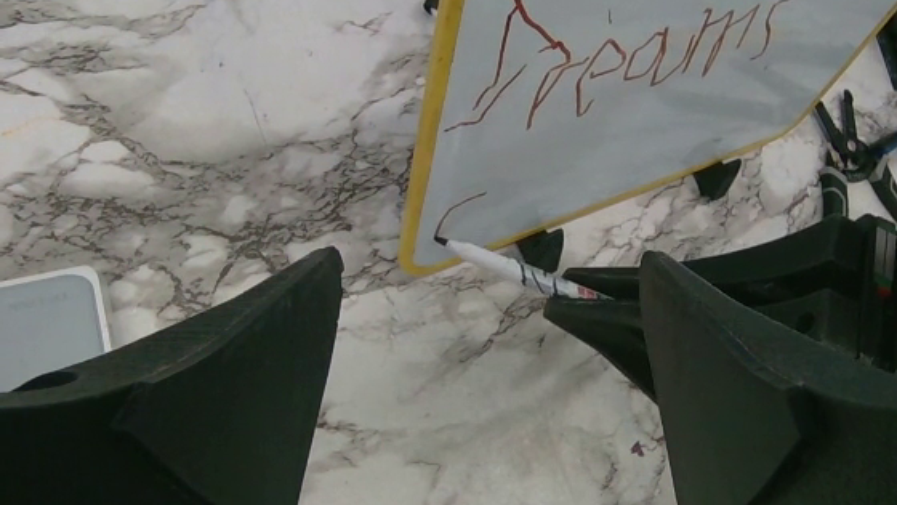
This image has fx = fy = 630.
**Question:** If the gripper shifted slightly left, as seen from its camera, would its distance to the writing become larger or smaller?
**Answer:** larger

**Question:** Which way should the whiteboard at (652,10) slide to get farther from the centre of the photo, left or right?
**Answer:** right

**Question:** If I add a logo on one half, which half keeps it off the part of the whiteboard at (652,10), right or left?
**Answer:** left

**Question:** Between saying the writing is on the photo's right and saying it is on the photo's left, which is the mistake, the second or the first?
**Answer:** the second

